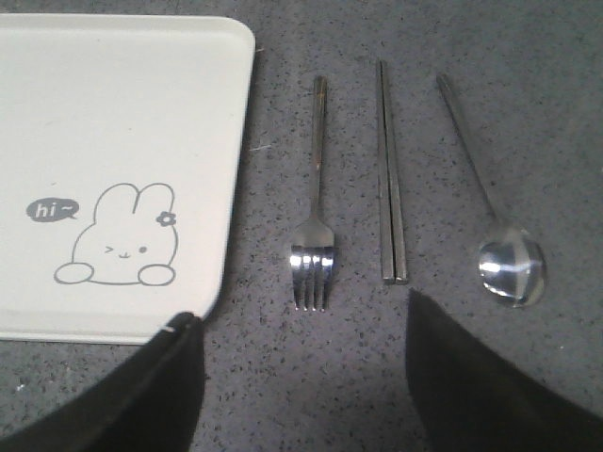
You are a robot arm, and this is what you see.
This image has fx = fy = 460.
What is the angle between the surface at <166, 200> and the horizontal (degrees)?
0
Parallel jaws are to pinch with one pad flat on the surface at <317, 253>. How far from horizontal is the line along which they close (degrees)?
83
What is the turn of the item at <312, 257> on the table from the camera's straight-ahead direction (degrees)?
3
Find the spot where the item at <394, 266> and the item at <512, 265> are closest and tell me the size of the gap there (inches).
1.4
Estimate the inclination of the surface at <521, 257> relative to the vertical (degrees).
89
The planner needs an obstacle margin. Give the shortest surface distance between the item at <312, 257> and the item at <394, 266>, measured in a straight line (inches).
1.0
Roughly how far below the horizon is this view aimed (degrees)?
58
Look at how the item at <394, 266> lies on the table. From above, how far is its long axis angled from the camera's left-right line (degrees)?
87
